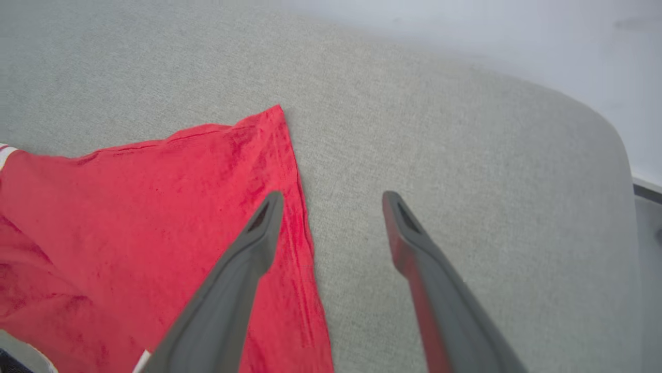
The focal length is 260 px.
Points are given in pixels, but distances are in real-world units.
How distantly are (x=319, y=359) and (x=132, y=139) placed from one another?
0.286 metres

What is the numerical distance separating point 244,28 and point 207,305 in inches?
15.18

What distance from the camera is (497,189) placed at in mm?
257

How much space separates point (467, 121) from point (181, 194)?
1.038 feet

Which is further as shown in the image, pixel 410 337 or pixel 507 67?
pixel 507 67

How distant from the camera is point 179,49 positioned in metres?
0.325

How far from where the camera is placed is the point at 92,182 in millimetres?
249

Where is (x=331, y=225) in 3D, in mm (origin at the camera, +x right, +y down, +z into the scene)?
(3, 39, 237)

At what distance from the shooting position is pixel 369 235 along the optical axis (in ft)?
0.770

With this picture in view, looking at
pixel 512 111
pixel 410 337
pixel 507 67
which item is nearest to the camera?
pixel 410 337

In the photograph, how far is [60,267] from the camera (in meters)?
0.212

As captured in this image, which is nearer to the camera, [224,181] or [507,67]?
[224,181]

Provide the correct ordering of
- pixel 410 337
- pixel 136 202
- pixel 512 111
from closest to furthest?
pixel 410 337
pixel 136 202
pixel 512 111

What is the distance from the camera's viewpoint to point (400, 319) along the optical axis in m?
0.212

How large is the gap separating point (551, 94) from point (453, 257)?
280 millimetres

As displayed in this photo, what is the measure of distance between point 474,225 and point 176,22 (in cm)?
46.1

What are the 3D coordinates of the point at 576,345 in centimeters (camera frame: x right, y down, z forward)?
(21.9, 14.3, 20.8)

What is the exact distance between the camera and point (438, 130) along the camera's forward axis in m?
0.280

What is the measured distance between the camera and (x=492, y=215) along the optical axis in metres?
0.246

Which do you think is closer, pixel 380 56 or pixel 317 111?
pixel 317 111

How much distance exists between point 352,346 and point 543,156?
0.284 metres

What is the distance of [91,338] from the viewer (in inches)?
7.89

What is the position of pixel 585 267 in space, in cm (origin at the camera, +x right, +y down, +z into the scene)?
(24.9, 8.2, 23.2)
